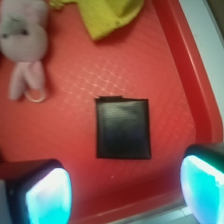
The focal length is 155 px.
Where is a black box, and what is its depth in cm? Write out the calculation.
Location: (123, 127)
Edges: (122, 97), (123, 159)
Apparent size = √((123 - 122)² + (159 - 97)²) = 62 px
Actual size ≈ 4.7 cm
Depth = focal length · actual size / apparent size = 155 · 4.7 / 62 = 11.8 cm
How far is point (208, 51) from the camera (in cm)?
15.1
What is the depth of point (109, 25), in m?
0.123
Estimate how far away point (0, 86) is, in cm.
13.4
